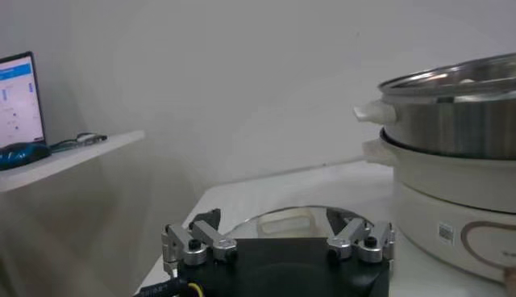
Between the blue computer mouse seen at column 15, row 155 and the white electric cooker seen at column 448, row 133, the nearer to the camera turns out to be the white electric cooker.
